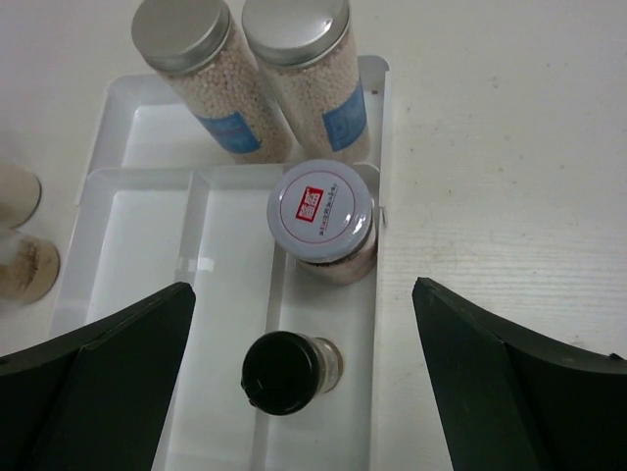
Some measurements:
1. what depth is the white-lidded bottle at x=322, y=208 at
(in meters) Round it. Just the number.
0.22
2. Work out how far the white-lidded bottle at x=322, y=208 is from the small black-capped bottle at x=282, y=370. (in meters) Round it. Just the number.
0.09
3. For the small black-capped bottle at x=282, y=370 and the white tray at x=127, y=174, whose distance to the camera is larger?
white tray
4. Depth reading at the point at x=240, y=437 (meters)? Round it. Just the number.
0.29
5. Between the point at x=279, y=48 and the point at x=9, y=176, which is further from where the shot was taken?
point at x=9, y=176
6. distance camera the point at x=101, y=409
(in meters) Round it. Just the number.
0.09
